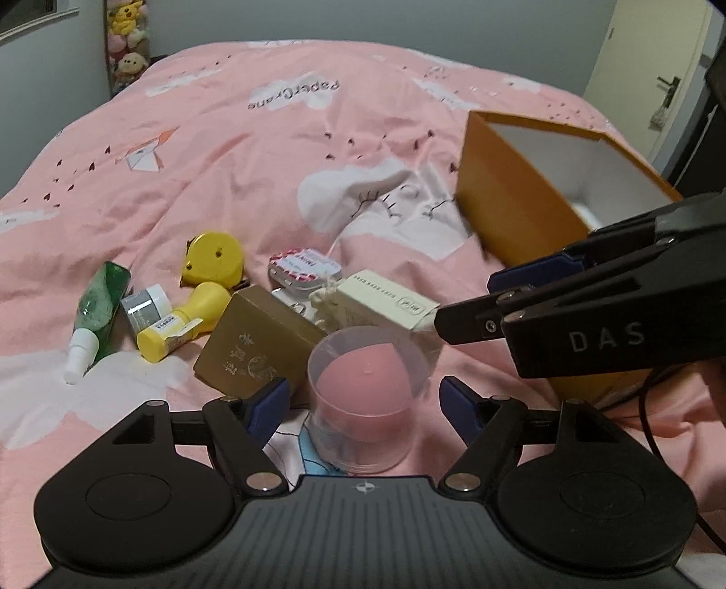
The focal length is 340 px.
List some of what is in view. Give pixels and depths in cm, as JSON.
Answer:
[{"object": "cup", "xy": [365, 399], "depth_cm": 15.2}]

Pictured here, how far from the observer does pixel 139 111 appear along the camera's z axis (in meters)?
0.453

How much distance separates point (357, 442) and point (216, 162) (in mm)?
323

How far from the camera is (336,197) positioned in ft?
1.047

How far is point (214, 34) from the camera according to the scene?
138.5 centimetres

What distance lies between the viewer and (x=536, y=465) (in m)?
0.060

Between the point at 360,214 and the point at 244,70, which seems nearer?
the point at 360,214

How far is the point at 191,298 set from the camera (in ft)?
0.750

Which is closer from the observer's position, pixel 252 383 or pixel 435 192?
pixel 252 383

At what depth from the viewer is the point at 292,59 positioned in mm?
561

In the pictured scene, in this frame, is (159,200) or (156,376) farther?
(159,200)

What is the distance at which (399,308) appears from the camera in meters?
0.186

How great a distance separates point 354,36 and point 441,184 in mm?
1911

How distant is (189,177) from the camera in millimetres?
327

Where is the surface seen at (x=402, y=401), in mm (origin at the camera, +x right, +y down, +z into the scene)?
(17, 45, 151)

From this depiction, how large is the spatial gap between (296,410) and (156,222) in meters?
0.248

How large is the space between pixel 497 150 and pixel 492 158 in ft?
0.041

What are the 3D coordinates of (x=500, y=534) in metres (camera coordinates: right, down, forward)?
(0.023, 0.040, 0.044)
